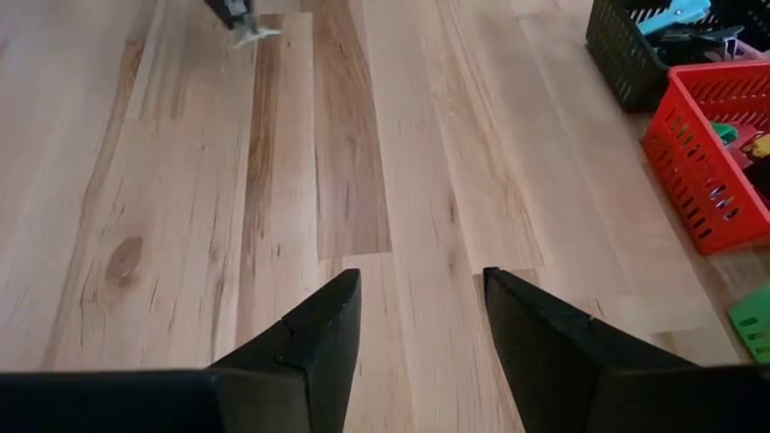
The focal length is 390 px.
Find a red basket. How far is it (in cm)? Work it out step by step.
Position in the image: (717, 92)
Endpoints: (706, 65), (706, 253)
Apparent size = 253 - 65 = 188 px
Real size ≈ 11.2 cm
Distance = focal length × real size / apparent size = 390 × 11.2 / 188 = 23.2 cm
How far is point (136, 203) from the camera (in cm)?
24.1
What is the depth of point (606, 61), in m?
0.297
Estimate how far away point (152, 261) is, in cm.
22.4
